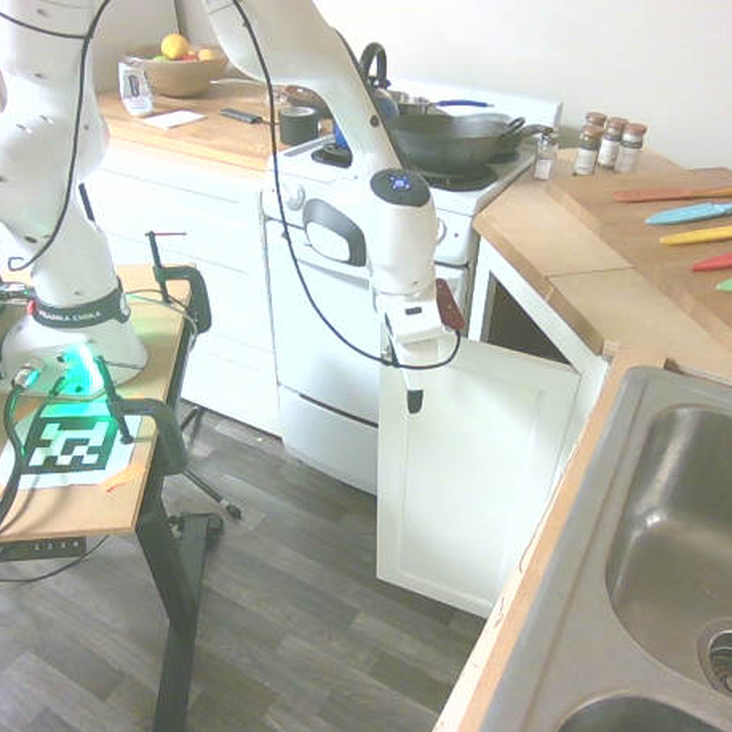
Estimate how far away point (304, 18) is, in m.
0.657
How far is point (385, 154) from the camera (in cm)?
80.8
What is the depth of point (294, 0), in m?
0.643
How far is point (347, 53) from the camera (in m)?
0.739
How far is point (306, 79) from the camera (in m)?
0.710
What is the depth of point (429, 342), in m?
0.791
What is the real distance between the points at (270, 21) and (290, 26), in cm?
2.1
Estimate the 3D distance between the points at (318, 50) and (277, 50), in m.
0.054
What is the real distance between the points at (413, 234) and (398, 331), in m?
0.120
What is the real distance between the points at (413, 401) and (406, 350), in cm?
14.8
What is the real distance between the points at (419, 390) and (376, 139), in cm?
34.0
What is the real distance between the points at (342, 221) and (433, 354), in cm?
19.7
